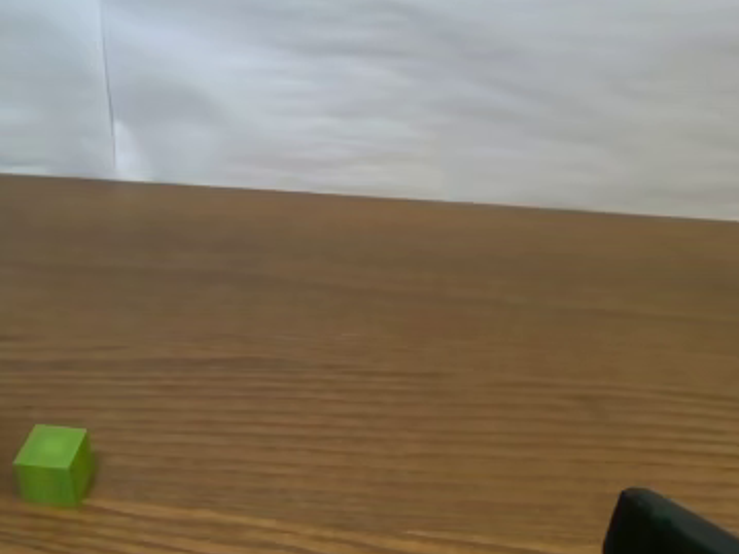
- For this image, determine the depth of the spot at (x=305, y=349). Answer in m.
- Roughly 0.426 meters.
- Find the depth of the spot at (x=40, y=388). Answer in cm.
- The depth is 36.6 centimeters.
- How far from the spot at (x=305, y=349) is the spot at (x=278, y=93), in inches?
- roughly 10.9 inches
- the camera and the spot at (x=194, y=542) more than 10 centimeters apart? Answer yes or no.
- Yes.
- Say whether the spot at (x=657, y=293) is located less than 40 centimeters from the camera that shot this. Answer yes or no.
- No.
